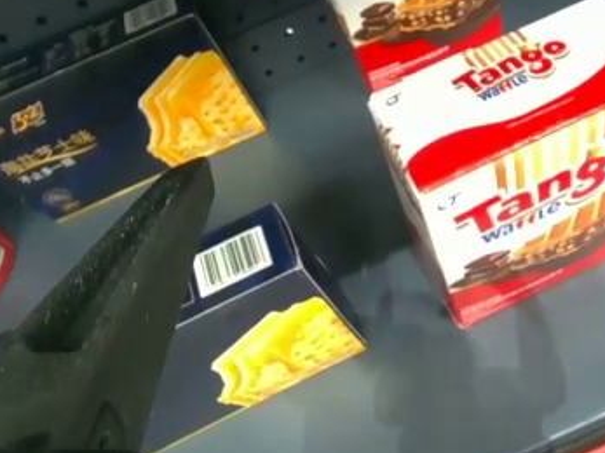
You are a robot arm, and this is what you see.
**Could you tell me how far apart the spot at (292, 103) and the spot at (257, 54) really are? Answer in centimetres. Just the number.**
4.1

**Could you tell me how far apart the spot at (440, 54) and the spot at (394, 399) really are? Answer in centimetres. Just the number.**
22.1

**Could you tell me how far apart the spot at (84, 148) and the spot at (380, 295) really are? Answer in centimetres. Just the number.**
20.6

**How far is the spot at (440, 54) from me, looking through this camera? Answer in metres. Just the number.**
0.367

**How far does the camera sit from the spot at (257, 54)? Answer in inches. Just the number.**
15.8

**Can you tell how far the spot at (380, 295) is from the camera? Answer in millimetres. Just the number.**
319

